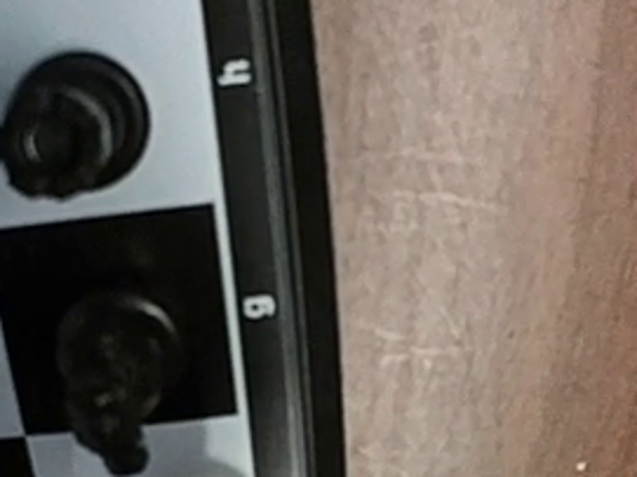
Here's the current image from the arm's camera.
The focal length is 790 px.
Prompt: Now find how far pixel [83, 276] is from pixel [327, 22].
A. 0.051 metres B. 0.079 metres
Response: A

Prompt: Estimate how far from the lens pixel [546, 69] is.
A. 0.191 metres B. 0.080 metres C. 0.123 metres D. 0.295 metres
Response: C

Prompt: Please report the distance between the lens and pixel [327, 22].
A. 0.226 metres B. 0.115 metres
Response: B

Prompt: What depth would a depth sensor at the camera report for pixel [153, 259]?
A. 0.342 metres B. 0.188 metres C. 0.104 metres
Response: C

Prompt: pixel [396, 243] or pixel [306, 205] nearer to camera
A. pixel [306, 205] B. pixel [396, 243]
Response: A

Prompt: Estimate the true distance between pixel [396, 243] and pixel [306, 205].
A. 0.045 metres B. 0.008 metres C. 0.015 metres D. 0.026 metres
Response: D

